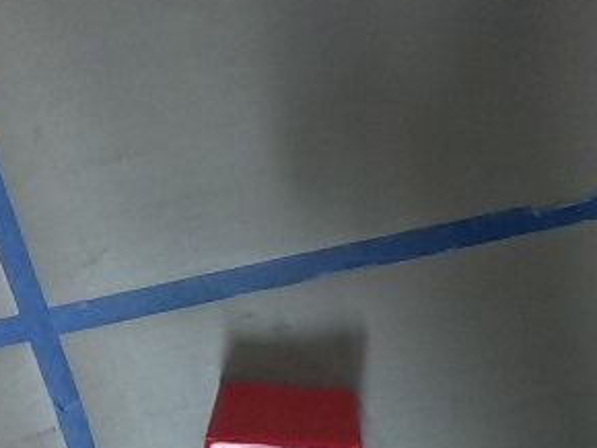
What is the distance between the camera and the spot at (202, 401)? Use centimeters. 34.0
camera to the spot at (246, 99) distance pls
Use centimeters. 31.8
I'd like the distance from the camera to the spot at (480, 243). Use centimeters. 32.5
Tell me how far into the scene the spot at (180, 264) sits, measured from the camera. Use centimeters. 33.0
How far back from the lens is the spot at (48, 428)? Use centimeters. 34.2
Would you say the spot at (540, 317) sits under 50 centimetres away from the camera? Yes.
